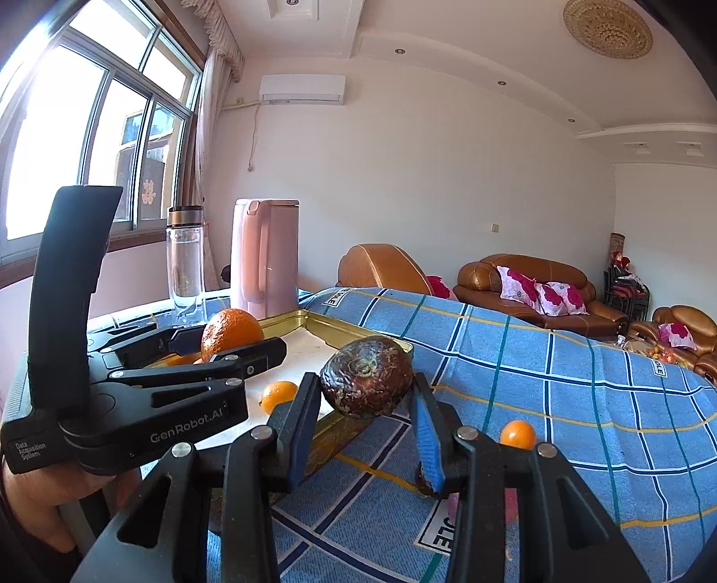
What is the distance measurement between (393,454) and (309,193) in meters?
2.481

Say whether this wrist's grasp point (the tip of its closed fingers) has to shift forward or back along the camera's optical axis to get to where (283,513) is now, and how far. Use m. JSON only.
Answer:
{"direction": "forward", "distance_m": 0.019}

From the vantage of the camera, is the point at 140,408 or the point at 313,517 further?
the point at 313,517

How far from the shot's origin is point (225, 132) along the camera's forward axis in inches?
79.20

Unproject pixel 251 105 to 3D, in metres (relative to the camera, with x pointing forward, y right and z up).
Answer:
(1.956, -1.064, 1.954)

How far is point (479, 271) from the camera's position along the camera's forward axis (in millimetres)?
2443

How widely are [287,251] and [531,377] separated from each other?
44.6 centimetres

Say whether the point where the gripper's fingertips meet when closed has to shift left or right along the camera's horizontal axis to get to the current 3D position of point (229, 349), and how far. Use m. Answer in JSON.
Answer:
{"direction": "left", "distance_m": 0.074}

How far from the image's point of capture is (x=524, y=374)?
330mm

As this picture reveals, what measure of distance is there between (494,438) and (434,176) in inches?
105.05

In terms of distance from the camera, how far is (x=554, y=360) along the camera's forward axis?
32.4 centimetres

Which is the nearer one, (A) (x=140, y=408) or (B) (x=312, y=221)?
(A) (x=140, y=408)

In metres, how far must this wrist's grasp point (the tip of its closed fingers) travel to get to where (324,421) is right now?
0.076

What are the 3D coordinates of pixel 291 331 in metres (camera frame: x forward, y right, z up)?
(0.414, -0.109, -0.035)

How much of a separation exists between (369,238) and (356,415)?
2.525 m

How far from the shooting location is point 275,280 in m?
0.466

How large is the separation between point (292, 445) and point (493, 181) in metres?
3.129

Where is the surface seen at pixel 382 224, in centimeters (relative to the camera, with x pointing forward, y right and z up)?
(250.4, 19.9, 78.8)

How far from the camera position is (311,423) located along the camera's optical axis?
0.313 ft

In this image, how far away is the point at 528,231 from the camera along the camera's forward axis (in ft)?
8.744

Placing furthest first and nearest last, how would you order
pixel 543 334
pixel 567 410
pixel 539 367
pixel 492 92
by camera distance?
pixel 492 92, pixel 543 334, pixel 539 367, pixel 567 410

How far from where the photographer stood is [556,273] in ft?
8.380

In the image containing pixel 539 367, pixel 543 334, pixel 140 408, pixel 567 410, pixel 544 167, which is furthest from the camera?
pixel 544 167

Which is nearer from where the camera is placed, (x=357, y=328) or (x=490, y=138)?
(x=357, y=328)

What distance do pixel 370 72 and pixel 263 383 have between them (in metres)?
2.972

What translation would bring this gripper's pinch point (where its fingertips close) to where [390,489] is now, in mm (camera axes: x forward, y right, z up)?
(48, 21, -101)

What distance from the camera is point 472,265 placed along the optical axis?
2.575m
